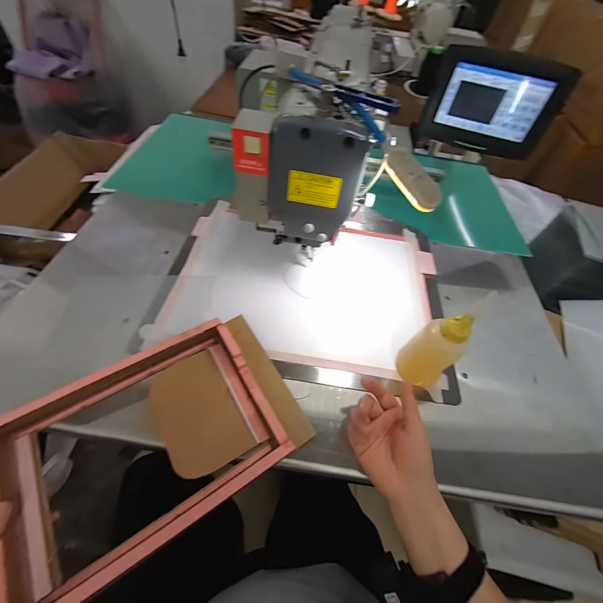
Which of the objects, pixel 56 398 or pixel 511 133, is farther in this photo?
pixel 511 133

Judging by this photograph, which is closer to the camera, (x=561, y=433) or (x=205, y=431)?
(x=205, y=431)

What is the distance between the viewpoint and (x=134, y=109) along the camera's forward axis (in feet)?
4.159

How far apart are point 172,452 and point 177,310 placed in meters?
0.207

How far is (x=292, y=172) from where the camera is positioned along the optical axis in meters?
0.333

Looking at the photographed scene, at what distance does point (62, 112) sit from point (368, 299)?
128.3 centimetres

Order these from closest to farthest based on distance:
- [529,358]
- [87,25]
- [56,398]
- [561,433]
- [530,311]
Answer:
[56,398], [561,433], [529,358], [530,311], [87,25]

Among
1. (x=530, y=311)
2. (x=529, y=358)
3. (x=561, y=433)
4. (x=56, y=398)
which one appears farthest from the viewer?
(x=530, y=311)

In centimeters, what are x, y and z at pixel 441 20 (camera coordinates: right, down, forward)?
(70.5, -142.0, 143.7)

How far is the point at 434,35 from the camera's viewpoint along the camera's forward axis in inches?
58.18

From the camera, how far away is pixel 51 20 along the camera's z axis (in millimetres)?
1004

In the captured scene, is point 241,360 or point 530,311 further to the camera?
point 530,311

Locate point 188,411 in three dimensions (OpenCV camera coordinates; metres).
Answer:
(-0.142, 0.138, 0.359)

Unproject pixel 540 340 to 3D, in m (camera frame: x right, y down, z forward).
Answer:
(0.401, 0.066, 0.479)

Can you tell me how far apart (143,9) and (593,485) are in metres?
2.016

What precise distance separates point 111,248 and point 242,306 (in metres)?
0.272

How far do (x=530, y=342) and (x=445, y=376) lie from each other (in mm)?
186

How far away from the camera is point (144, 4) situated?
1219 mm

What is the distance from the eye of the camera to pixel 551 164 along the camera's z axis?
5.557 feet

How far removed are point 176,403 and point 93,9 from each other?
141.2cm

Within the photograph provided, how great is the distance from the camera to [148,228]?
1.810 feet

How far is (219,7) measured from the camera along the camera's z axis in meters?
1.288

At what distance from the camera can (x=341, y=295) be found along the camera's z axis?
1.660 ft
